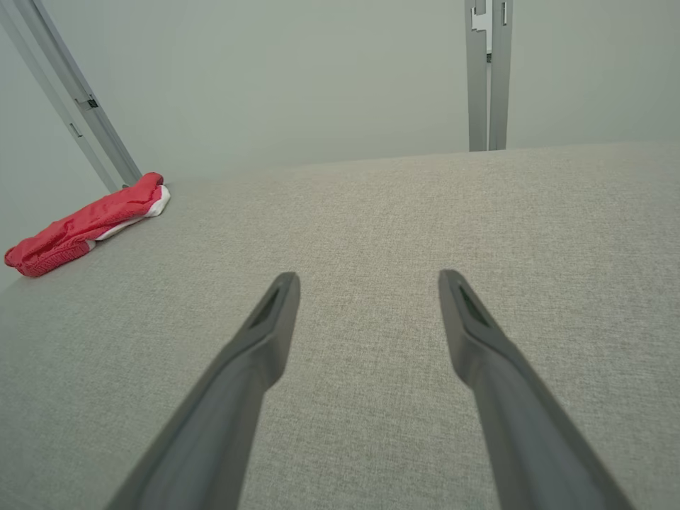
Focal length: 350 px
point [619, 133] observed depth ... 62.2 cm
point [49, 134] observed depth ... 84.0 cm
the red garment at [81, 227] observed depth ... 46.6 cm
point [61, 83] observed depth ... 87.4 cm
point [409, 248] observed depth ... 29.9 cm
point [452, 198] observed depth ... 34.7 cm
